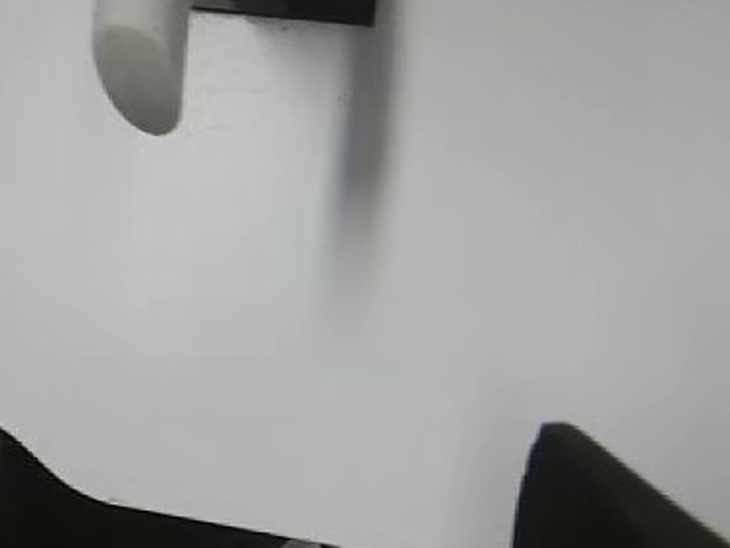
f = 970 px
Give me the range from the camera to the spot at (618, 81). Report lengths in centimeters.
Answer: That's 34.2 cm.
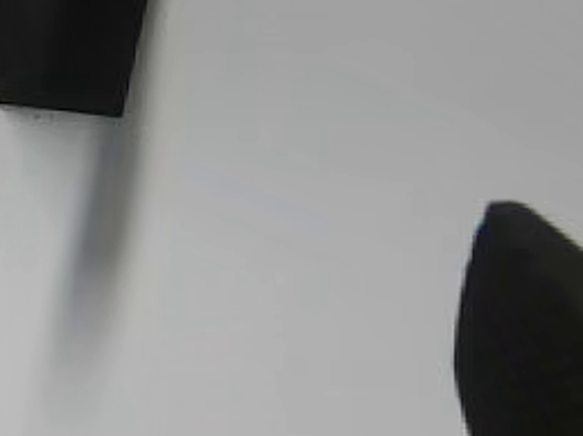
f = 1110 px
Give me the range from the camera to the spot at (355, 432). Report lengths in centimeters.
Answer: That's 35.4 cm.
